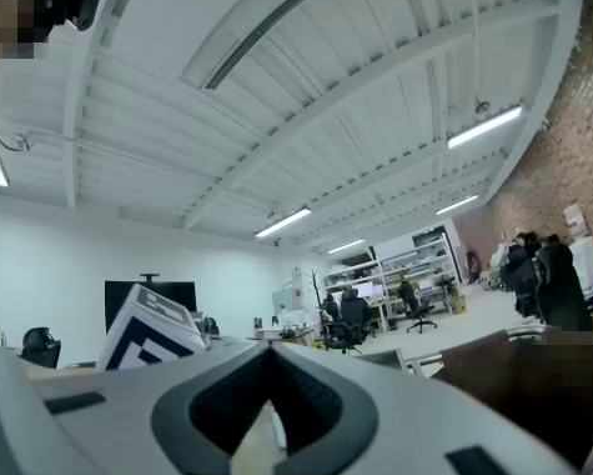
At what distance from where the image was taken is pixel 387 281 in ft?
14.04

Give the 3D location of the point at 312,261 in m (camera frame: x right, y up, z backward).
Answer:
(0.417, -0.614, -4.757)

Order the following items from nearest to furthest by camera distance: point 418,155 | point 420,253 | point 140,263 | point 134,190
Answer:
point 134,190 → point 140,263 → point 418,155 → point 420,253

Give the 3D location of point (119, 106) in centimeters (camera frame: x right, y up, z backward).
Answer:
(-157.5, 123.6, -108.3)

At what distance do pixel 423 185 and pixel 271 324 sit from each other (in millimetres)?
4590

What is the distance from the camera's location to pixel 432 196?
13.909ft

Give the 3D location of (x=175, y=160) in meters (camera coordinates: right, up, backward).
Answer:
(-1.456, 0.961, -1.939)

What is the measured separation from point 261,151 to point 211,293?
2.53 m

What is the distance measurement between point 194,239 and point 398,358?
3.60 m

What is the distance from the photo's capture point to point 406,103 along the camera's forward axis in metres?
1.87

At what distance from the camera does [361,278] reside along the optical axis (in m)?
4.34

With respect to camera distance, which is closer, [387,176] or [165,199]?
[165,199]

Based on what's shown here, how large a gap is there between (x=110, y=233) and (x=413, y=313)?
5.82 m

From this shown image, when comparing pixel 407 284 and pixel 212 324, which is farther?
pixel 407 284

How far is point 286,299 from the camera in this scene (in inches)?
144.41

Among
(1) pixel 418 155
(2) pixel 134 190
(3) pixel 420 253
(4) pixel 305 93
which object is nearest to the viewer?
(4) pixel 305 93

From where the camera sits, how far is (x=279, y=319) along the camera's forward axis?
3.33 metres

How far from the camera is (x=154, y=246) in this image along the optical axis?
2.67 meters

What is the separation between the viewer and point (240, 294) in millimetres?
3470

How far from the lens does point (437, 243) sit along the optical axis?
4149 millimetres

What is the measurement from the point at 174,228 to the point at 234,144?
204.4cm

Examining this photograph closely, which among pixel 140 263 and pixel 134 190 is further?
pixel 140 263

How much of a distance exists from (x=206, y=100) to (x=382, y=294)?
4.74 meters
